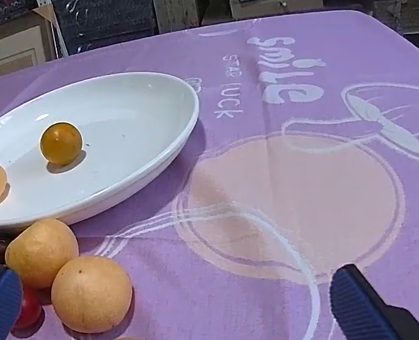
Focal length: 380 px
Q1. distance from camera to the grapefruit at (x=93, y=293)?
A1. Approx. 17.7 centimetres.

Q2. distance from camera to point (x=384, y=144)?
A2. Approx. 28.4 centimetres.

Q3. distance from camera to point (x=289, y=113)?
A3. Approx. 35.0 centimetres.

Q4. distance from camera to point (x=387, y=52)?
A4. Approx. 44.7 centimetres.

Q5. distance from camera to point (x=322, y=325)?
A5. Approx. 16.9 centimetres.

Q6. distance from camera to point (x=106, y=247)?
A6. Approx. 24.0 centimetres.

